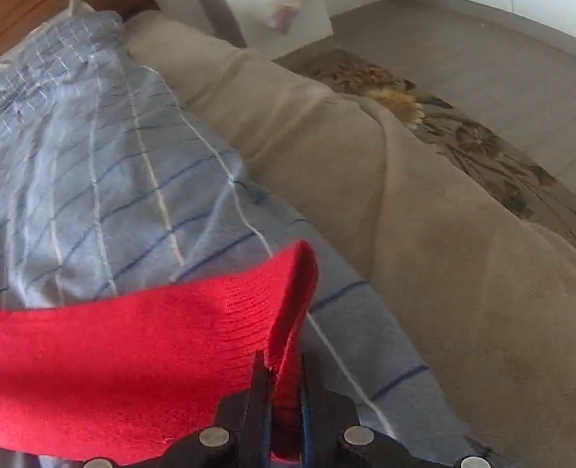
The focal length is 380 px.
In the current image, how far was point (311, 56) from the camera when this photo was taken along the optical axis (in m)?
1.539

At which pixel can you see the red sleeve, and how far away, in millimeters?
(132,366), 169 millimeters

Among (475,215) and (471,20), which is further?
(471,20)

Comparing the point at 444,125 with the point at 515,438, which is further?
the point at 444,125

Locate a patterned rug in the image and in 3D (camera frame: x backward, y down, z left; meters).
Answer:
[492,139], at (-0.948, -0.283, -0.589)

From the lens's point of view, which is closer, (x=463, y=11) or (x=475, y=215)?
(x=475, y=215)

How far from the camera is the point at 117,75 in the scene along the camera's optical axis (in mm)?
572

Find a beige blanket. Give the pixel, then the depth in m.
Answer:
(432, 226), 0.214 m

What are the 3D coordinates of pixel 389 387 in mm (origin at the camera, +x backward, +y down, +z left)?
(-138, 61, -41)

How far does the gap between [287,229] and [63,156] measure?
0.966 ft

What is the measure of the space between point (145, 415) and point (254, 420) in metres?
0.092

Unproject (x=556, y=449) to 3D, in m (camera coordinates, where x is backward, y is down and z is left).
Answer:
(-0.113, 0.091, -0.119)

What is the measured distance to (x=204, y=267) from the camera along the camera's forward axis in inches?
7.80

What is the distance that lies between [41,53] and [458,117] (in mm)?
1432

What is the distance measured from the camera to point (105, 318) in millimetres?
196

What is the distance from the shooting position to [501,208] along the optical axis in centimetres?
21.7

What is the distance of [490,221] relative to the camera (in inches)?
8.28

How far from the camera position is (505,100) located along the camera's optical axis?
105.1cm

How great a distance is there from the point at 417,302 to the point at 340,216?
7.8 centimetres

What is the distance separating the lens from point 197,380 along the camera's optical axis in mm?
154
